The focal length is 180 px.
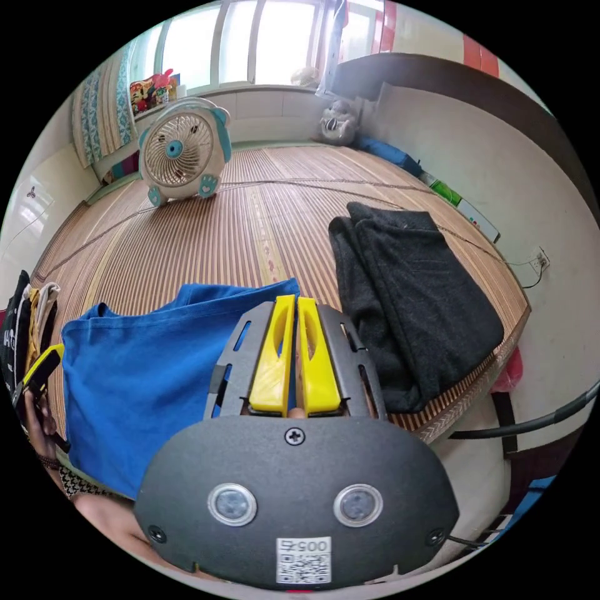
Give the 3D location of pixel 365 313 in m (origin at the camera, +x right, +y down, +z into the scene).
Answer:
(0.081, 0.013, 0.213)

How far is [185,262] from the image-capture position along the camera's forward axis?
10.68 inches

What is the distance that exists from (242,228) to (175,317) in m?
0.219

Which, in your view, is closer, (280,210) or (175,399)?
(175,399)

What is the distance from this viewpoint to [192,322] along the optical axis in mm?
189

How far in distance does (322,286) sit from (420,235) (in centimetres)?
23.2

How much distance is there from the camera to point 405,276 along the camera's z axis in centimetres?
23.3

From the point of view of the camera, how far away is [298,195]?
401 millimetres

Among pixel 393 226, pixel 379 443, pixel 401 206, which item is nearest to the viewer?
pixel 379 443

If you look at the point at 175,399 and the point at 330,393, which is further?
the point at 175,399

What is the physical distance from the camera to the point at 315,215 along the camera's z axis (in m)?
0.354

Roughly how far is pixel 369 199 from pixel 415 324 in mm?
410

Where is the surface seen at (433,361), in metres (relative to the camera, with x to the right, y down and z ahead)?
(0.147, 0.065, 0.157)

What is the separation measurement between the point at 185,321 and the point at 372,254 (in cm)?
27.0

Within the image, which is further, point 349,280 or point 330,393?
point 349,280

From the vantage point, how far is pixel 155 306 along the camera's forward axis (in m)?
0.220

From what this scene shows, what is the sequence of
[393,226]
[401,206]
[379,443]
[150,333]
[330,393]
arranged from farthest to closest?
[401,206] > [393,226] > [150,333] > [330,393] > [379,443]

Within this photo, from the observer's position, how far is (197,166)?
328mm

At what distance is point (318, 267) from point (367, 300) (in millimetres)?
97

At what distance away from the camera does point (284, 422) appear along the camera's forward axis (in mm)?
47

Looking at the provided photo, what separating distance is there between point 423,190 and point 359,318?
816mm

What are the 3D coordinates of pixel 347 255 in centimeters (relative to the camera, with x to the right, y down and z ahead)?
(7.2, -7.5, 26.5)

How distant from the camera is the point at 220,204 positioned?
377mm
